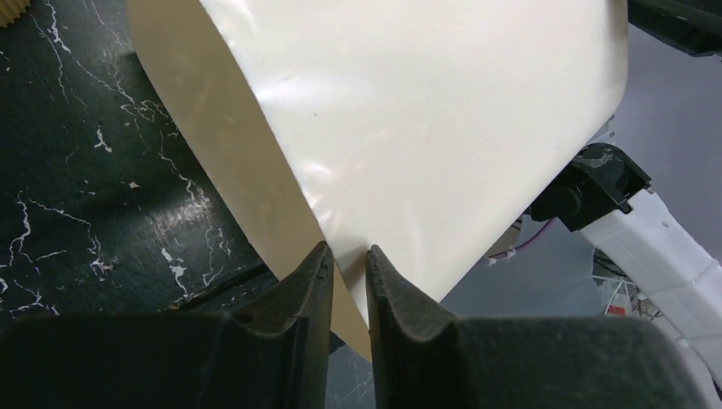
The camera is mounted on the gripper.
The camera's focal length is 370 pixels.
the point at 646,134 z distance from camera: 57.0 centimetres
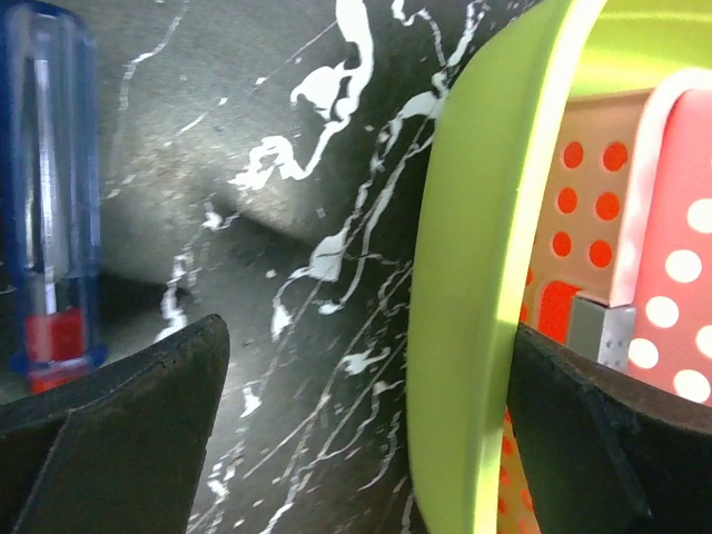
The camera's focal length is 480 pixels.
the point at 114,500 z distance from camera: 8.5 centimetres
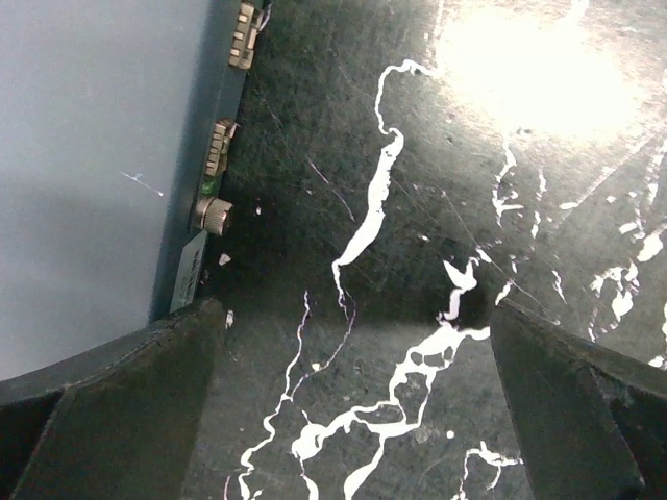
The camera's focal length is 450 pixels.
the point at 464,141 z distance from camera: 13.5 centimetres
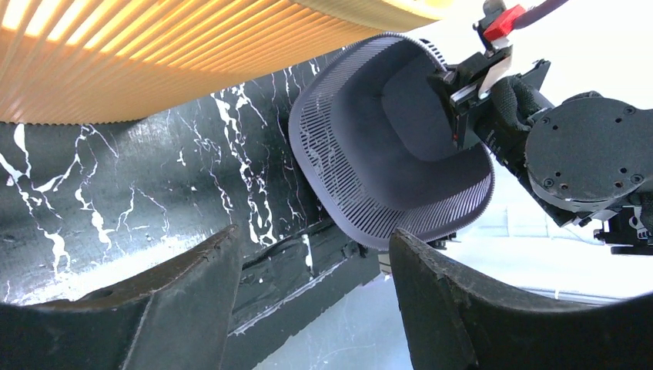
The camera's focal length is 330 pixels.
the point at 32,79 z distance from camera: 17.5 centimetres
